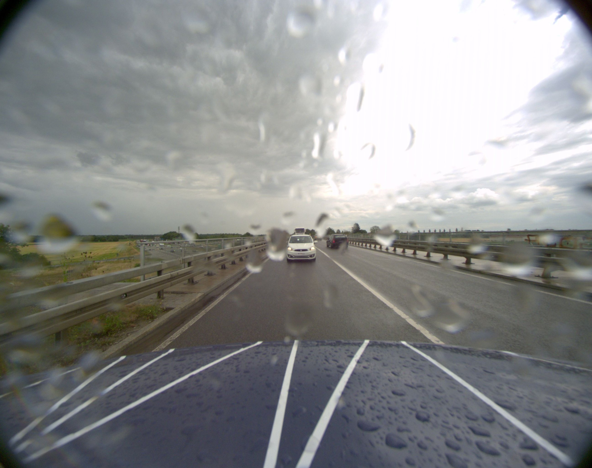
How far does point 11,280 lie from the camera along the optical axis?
44830mm

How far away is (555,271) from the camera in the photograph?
17.6 ft

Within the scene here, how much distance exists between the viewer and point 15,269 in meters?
54.1

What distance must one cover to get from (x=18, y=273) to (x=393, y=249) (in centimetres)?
8329

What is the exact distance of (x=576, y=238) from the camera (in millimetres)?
7625

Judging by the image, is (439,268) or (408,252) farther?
(408,252)

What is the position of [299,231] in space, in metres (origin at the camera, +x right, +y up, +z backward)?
(0.62, 1.30, -54.48)

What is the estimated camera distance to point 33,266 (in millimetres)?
63370

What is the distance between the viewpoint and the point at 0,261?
5867cm

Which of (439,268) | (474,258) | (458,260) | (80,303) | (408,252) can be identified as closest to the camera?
(80,303)

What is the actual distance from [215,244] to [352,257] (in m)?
8.17

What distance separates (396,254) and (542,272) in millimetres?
7937

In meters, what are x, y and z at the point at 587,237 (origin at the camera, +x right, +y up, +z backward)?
(10.14, -0.06, -7.25)

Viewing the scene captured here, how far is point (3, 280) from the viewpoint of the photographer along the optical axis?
145ft

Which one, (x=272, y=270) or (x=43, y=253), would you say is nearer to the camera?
(x=272, y=270)

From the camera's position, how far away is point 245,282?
24.4 ft

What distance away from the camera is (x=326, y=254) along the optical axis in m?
15.3

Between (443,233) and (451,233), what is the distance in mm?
749

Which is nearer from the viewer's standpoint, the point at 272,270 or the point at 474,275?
the point at 474,275

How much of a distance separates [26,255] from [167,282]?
10079 centimetres

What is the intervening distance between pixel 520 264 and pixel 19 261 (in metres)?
105

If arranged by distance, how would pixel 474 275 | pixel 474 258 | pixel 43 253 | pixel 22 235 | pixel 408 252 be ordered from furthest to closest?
pixel 43 253, pixel 22 235, pixel 408 252, pixel 474 258, pixel 474 275

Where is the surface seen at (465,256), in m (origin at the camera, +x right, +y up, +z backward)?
(6.80, -0.81, -8.40)
